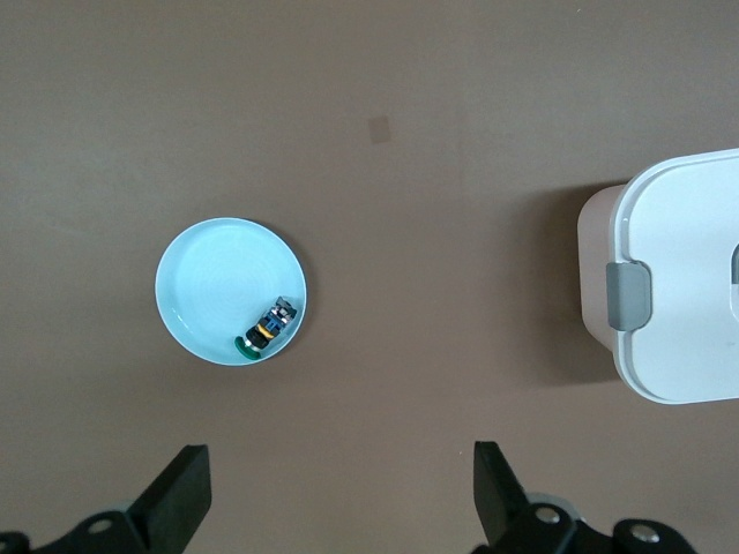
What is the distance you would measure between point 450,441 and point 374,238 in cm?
29.1

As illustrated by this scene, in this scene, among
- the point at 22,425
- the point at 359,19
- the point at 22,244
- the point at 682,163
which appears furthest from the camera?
the point at 22,425

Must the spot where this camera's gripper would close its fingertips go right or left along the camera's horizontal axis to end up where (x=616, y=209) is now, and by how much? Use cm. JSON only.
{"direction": "right", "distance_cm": 22.9}

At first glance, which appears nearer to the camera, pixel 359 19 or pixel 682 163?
pixel 682 163

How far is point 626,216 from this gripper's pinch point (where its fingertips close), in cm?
35.2

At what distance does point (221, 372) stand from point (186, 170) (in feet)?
0.85

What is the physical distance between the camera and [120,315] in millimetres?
571

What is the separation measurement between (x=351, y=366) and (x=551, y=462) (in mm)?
304

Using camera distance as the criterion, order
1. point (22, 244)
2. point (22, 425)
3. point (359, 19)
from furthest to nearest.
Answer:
point (22, 425), point (22, 244), point (359, 19)

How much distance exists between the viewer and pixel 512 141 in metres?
0.53

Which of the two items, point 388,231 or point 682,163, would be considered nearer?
point 682,163

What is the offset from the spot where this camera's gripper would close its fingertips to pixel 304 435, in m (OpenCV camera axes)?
(-0.082, 0.144, 0.435)

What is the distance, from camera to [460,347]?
1.898 ft

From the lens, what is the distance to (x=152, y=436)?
0.60m

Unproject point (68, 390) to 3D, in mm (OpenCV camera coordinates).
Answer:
(-404, 144, 588)

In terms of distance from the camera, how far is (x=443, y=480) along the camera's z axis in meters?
0.61

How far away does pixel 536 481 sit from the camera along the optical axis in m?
0.61

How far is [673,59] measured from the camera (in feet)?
1.70

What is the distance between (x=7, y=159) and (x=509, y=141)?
607 mm

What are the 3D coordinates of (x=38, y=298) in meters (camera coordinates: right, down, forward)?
(-0.428, 0.021, 0.567)

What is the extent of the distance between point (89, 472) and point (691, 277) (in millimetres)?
757

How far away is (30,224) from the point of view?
551 mm

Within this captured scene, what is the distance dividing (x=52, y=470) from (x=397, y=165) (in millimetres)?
619

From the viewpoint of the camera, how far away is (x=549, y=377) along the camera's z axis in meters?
0.58

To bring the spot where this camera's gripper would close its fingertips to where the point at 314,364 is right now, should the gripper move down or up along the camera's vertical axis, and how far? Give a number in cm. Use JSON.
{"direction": "down", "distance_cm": 4.4}

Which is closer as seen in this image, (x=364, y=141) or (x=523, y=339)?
(x=364, y=141)

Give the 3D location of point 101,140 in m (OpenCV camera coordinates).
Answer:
(-0.328, -0.171, 0.534)
